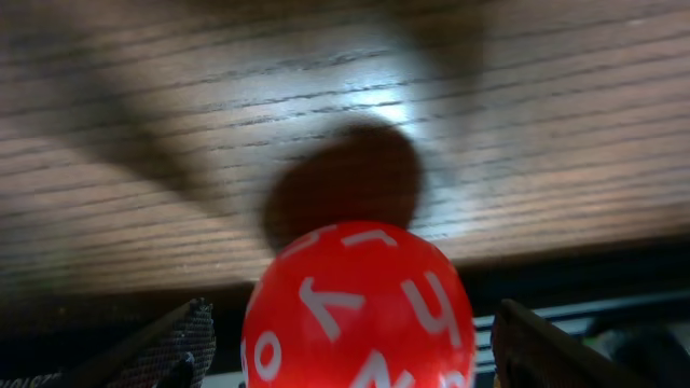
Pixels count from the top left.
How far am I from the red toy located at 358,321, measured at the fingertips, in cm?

2.1 centimeters

